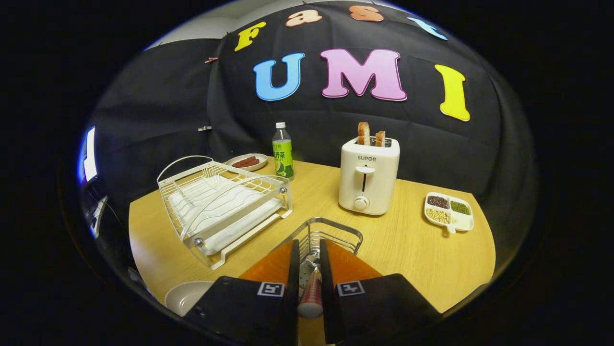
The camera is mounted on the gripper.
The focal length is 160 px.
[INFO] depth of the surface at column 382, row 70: 41.2 centimeters
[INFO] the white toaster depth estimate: 28.8 centimeters
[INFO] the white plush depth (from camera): No white plush in view
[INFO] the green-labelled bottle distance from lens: 46.0 centimeters
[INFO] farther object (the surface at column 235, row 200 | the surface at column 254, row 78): The surface at column 254, row 78
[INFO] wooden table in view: Y
